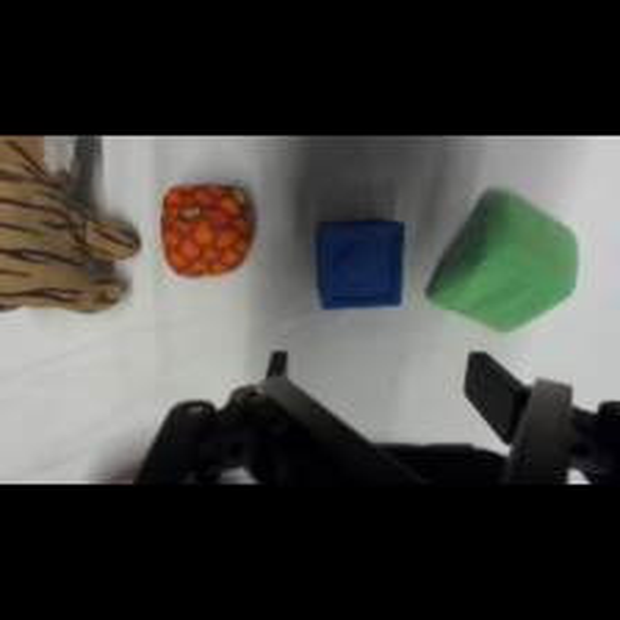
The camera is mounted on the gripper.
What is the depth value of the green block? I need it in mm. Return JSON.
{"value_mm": 232}

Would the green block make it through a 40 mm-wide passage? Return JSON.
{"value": false}

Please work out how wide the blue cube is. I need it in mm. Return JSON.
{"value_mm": 56}

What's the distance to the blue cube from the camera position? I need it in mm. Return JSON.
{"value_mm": 224}

